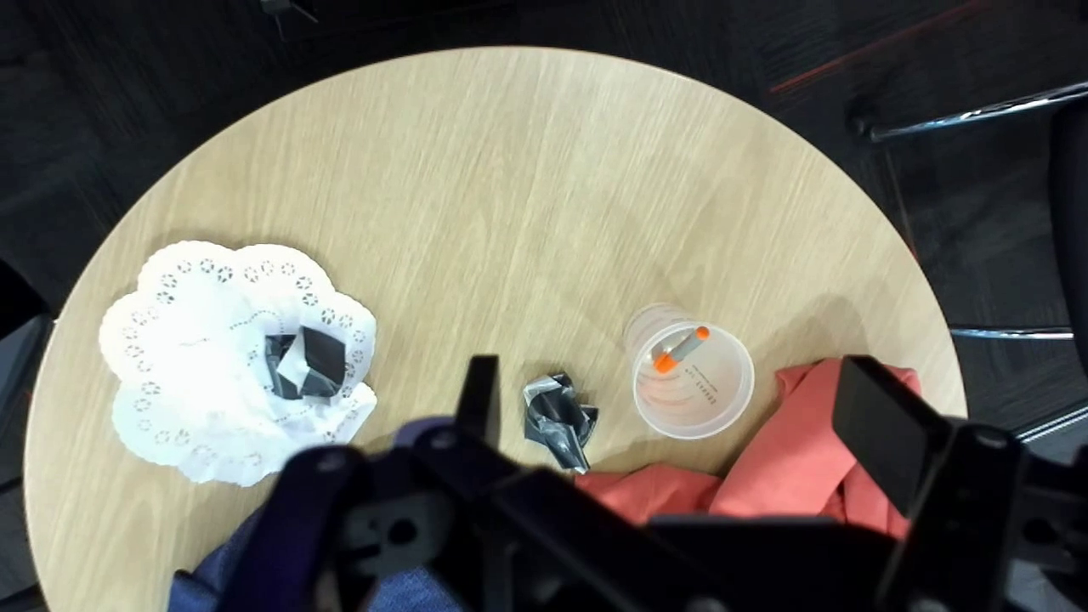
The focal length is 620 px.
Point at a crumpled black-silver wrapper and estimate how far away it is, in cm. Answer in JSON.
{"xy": [558, 417], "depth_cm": 54.4}
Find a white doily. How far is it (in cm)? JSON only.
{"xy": [195, 356], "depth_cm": 53.6}
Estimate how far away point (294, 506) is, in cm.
9.7
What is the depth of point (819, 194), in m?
0.55
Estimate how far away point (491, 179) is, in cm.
52.4
